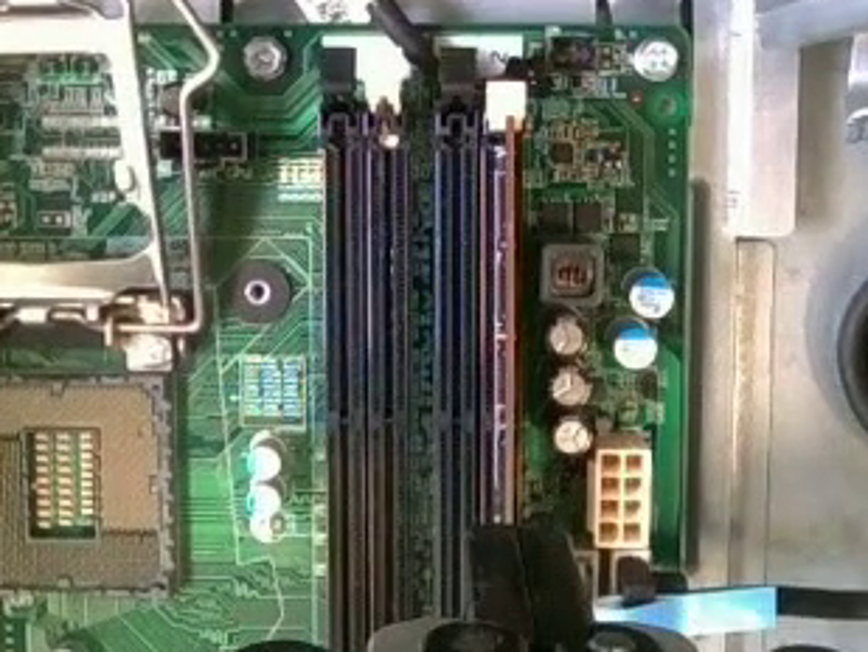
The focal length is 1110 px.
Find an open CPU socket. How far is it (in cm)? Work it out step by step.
Location: (63, 490)
Opposite edges: (63, 380), (63, 585)
Span in pixels = 585 - 380 = 205 px
Physical span ~ 4.0 cm
Distance from the camera = focal length * physical span / span in pixels = 1110 * 4.0 / 205 = 21.7 cm
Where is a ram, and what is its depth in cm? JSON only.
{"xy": [498, 347], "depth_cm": 19.8}
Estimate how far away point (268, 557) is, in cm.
21.4
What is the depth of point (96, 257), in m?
0.208
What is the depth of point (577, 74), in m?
0.206
